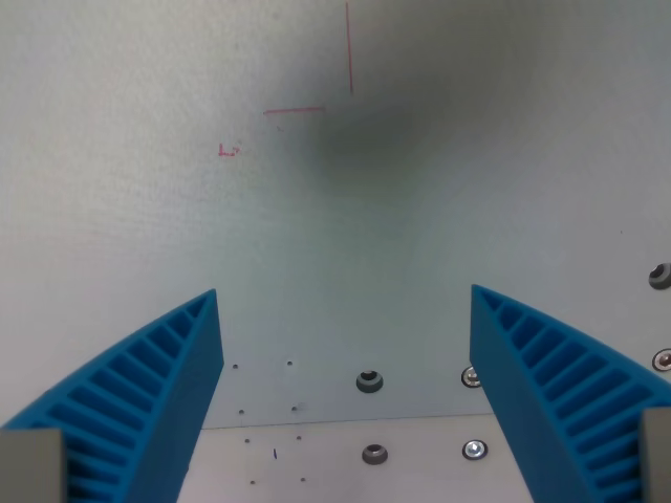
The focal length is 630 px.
Let me know the depth of the spot at pixel (434,83).
376 millimetres
Guess how far the spot at pixel (469,94) is from the lens.
380 millimetres
Tell me if the pale bench at (126,210) is nearer to the camera than 240 millimetres. Reply YES or NO.
NO
Estimate how far from the lens the spot at pixel (241,140) is.
390 millimetres
Between the pale bench at (126,210) and the spot at pixel (434,83), what's the distance?
208 millimetres
What distance is the spot at pixel (633,78) from the camera at?
378 millimetres
Range to the spot at pixel (206,61)?
369 millimetres
